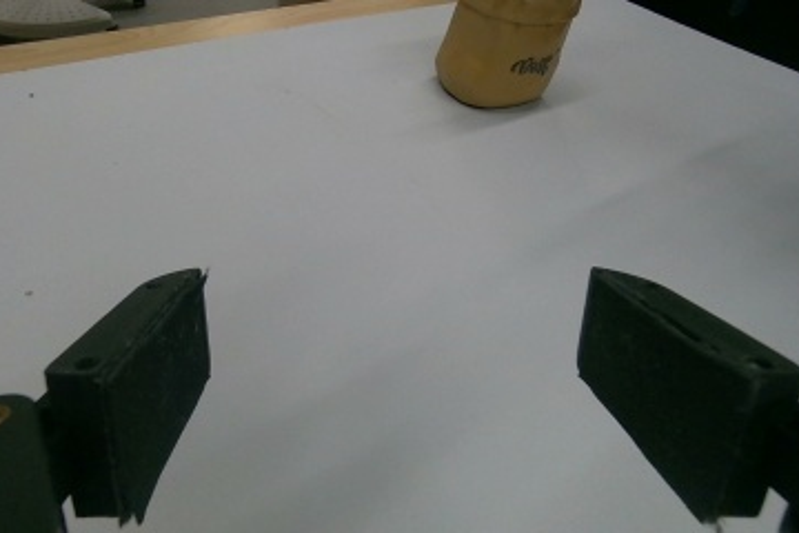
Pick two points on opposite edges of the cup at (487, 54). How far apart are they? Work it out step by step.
Actual size ≈ 8.2 cm
Edge pixels: (438, 54), (560, 54)
Size in the image = 560 - 438 = 122 px
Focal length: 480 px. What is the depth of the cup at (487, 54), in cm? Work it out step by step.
Distance = focal length * actual size / size in the image = 480 * 8.2 / 122 = 32.3 cm
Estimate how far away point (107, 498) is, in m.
0.07
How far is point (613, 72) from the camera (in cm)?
40.4
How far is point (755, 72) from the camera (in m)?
0.43
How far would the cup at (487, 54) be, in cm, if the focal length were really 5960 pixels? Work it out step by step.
Distance = focal length * actual size / size in the image = 5960 * 8.2 / 122 = 400.6 cm
